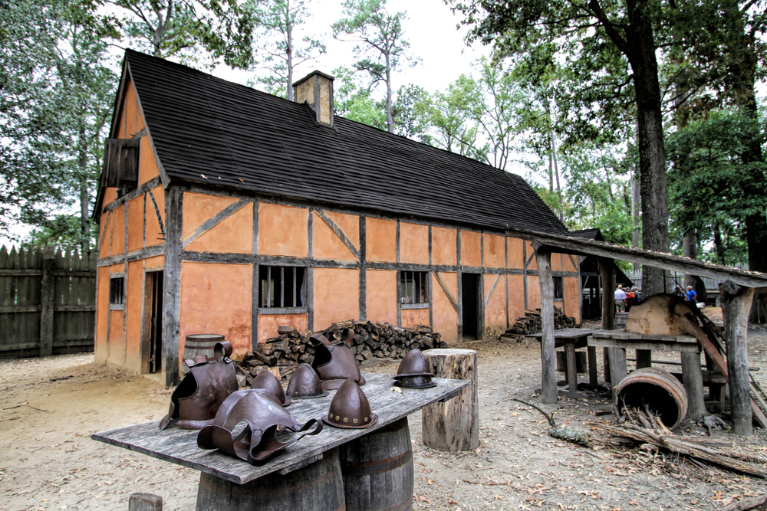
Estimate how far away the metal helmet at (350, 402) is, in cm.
254.5
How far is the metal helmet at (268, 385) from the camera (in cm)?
280.9
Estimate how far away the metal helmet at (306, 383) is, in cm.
328.2
